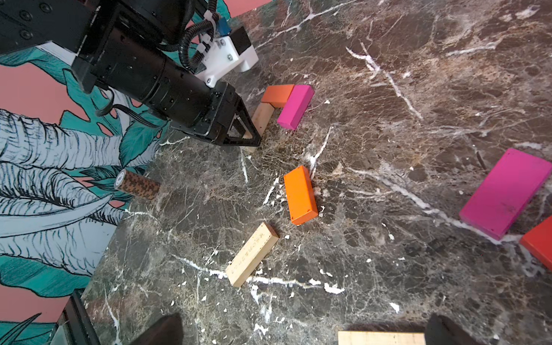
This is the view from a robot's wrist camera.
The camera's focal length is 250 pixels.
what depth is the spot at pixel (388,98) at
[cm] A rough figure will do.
The distance from the camera to the spot at pixel (388,98) is 28 cm.
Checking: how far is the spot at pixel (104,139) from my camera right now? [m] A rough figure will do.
From the lens, the spot at pixel (104,139) is about 0.62 m away.
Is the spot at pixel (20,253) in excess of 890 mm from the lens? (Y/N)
N
